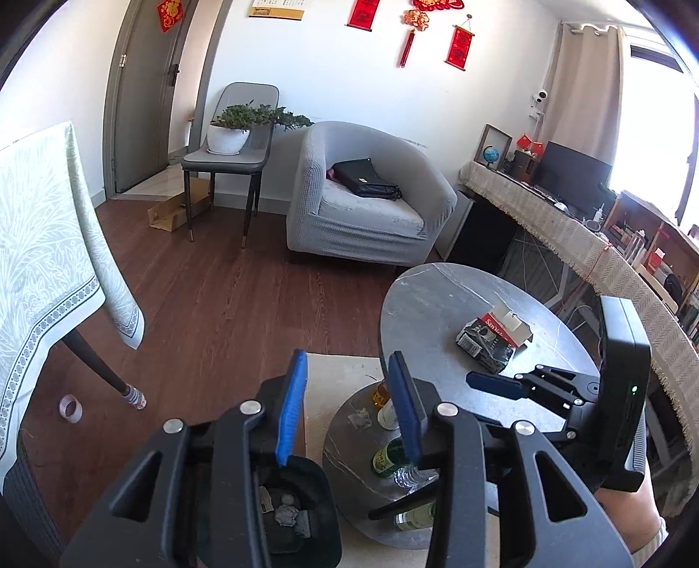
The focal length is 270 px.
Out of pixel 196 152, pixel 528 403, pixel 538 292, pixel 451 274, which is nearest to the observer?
pixel 528 403

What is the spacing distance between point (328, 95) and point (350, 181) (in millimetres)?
613

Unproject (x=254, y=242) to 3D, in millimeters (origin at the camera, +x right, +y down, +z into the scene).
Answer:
(-495, -249, 1357)

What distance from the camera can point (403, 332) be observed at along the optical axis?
313 millimetres

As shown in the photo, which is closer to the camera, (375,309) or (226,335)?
(226,335)

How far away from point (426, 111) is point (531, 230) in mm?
959

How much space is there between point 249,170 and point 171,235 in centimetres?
59.2

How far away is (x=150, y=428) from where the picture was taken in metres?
0.517

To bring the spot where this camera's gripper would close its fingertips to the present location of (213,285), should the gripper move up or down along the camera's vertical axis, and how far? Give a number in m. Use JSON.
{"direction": "up", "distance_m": 0.052}

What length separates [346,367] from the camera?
0.887 metres

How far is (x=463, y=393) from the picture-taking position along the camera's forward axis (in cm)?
25.8

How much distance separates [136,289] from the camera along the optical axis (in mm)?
873

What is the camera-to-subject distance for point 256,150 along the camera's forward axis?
49.16 inches

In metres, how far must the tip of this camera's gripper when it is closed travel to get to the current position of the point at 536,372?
0.185

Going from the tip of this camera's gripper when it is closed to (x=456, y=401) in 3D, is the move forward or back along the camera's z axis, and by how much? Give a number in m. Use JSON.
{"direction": "forward", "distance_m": 0.118}

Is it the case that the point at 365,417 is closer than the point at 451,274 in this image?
No

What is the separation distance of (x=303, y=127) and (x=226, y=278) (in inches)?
37.89

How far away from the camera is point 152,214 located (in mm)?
1228

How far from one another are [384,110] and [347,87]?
0.859 feet

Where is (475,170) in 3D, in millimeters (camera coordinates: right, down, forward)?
(852, -792, 1518)

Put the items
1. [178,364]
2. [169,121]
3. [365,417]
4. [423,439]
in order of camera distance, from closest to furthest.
[423,439] < [365,417] < [178,364] < [169,121]

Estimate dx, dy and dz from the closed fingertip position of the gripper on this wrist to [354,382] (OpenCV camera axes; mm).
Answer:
(26, 271, 715)

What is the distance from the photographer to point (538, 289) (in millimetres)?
1409

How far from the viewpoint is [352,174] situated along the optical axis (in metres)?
1.271

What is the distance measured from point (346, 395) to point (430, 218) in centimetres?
84.4

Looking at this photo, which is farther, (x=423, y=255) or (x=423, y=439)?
(x=423, y=255)

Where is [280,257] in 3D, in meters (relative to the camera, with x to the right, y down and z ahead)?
(-0.333, -0.163, 1.313)
